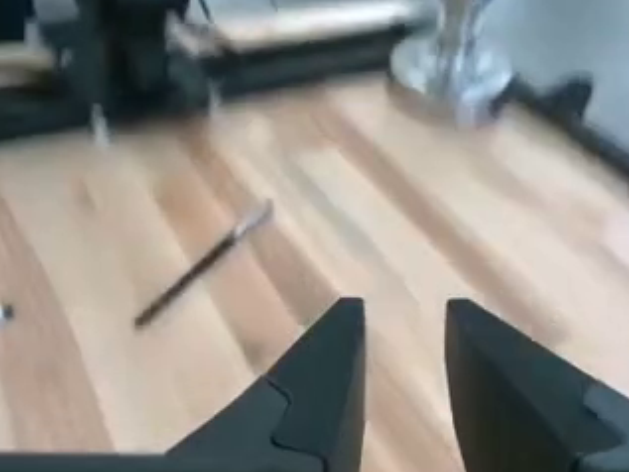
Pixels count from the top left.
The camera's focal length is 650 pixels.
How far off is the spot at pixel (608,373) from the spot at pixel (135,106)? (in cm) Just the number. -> 43.4
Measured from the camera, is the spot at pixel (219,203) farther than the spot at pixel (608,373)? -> Yes.
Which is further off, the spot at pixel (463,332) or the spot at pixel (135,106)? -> spot at pixel (135,106)
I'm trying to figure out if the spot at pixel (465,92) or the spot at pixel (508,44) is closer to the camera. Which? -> spot at pixel (465,92)
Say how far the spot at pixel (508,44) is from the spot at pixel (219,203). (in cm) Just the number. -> 260.4
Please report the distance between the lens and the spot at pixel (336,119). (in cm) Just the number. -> 61.8
